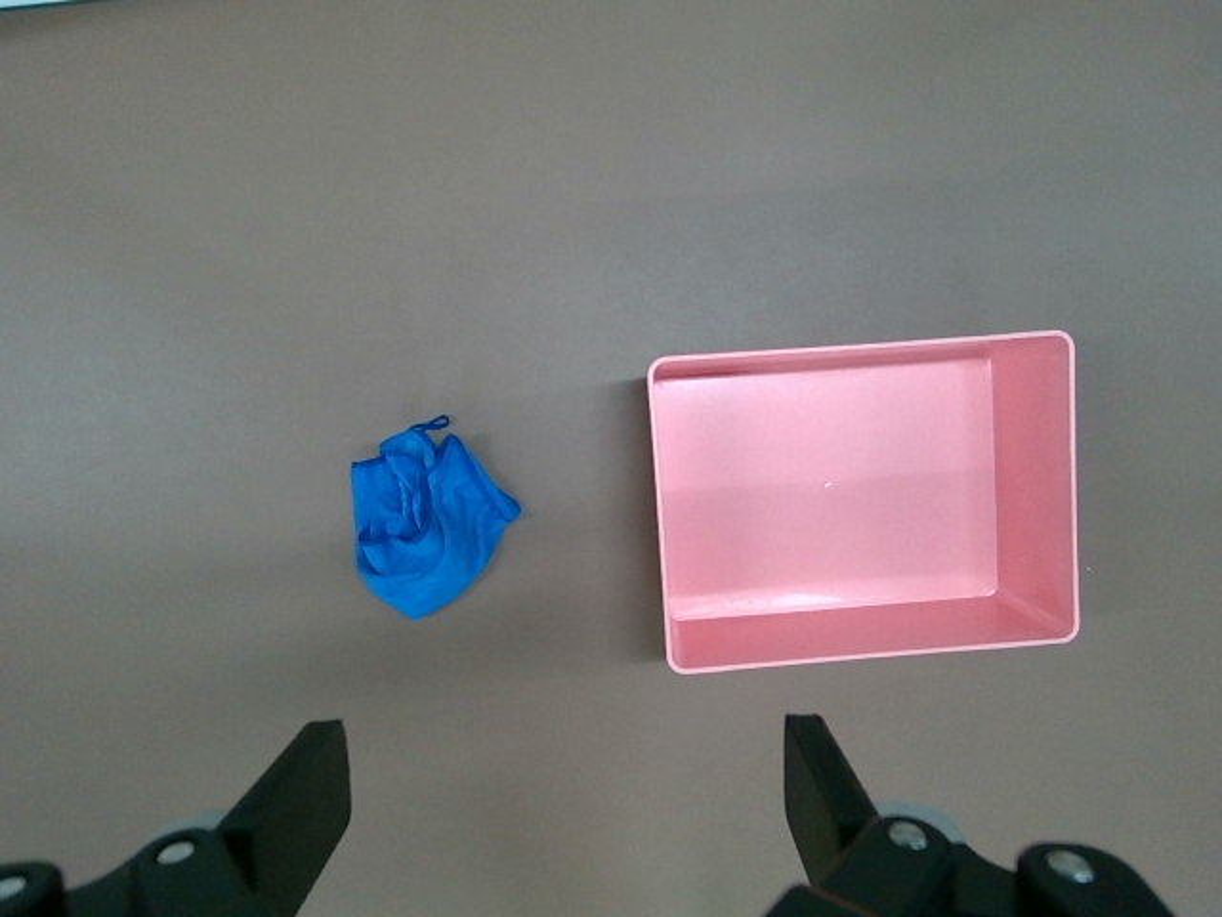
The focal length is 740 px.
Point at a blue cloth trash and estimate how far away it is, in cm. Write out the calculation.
Pixel: (430, 511)
Edges: (358, 567), (481, 468)
Size in the image = √((481 − 358)² + (567 − 468)²) = 158 px
Real size ≈ 13.5 cm
Depth = focal length × real size ÷ size in the image = 740 × 13.5 ÷ 158 = 63.2 cm
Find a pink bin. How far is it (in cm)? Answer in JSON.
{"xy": [867, 501], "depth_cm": 64.6}
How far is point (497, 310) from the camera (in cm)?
62.9
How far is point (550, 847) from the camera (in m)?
0.67
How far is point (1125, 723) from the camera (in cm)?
67.0
